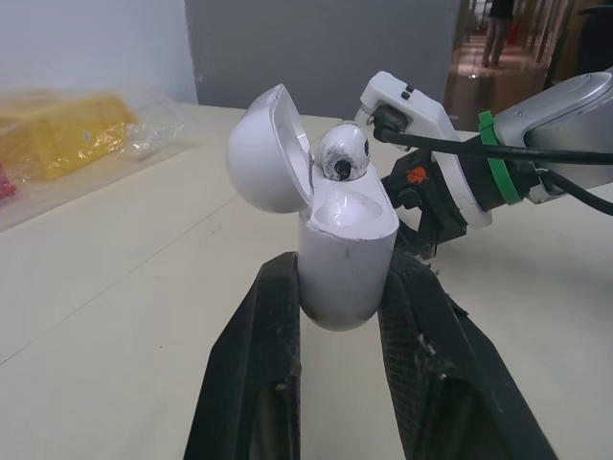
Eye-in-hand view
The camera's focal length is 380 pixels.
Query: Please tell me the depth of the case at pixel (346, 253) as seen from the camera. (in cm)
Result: Approx. 7.2cm.
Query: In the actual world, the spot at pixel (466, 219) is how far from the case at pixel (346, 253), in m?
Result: Approx. 0.177m.
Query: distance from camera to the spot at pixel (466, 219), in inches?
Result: Approx. 8.9in.
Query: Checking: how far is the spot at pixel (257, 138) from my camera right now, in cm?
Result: Approx. 6.9cm.
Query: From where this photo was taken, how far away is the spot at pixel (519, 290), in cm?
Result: Approx. 25.2cm.
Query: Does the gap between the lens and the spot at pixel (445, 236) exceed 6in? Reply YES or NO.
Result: YES.
